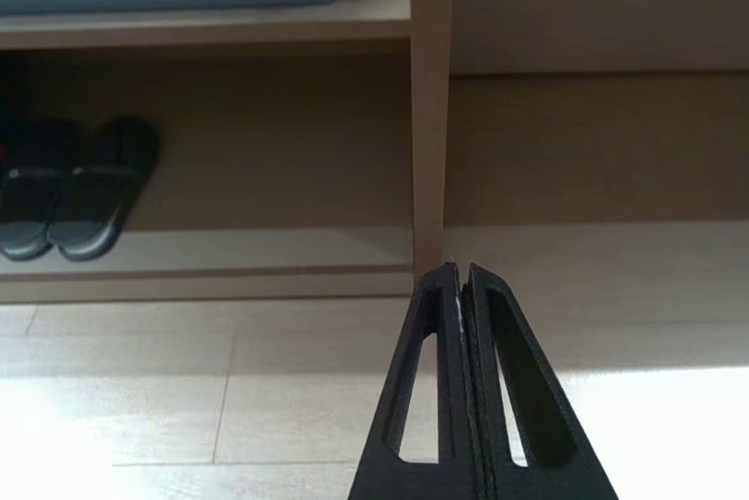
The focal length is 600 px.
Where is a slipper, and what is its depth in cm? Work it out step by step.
Position in the image: (117, 152)
Endpoints: (71, 173), (132, 203)
Apparent size = √((132 − 71)² + (203 − 173)²) = 68 px
Physical size ≈ 10.4 cm
Depth = focal length × physical size / apparent size = 600 × 10.4 / 68 = 91.8 cm
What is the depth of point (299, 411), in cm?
78.9
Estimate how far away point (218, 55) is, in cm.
108.6
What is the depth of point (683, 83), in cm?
113.6
